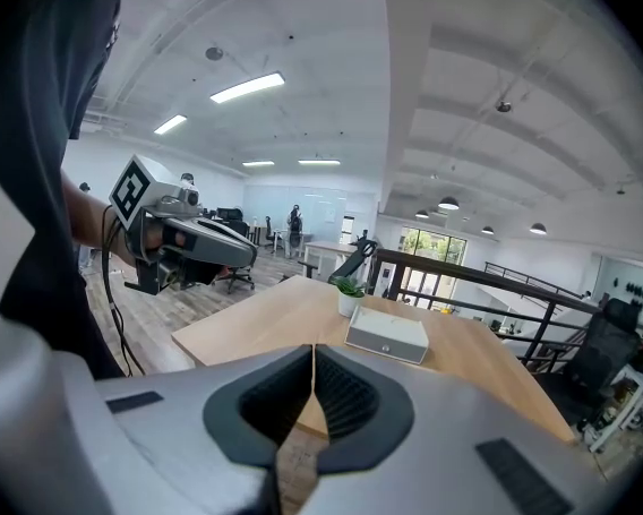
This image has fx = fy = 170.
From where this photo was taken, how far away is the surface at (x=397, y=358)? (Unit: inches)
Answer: 18.0 inches.
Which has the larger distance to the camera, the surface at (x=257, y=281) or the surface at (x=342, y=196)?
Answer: The surface at (x=342, y=196).
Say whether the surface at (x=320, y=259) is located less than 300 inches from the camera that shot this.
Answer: Yep.
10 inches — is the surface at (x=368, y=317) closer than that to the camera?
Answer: Nope.
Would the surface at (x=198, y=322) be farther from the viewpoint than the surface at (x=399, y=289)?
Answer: Nope.
